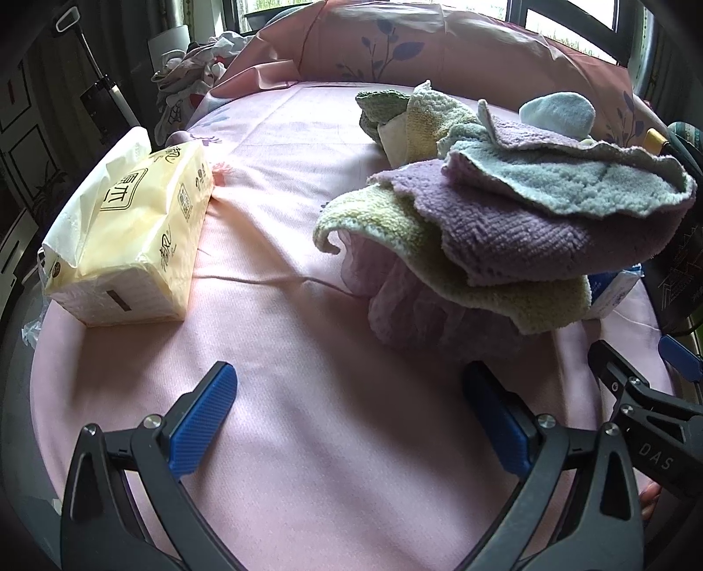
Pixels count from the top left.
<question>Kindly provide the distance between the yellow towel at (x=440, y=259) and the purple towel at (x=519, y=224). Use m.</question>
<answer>0.028 meters.</answer>
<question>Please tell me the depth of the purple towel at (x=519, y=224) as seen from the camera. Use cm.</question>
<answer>6.8 centimeters.</answer>
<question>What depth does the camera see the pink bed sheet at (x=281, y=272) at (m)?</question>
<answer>0.139 meters.</answer>
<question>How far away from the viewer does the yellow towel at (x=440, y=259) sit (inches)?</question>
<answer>3.2 inches.</answer>
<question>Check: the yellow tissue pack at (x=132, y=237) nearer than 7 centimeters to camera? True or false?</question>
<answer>False.</answer>
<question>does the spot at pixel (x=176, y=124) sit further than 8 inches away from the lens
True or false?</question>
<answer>True.</answer>
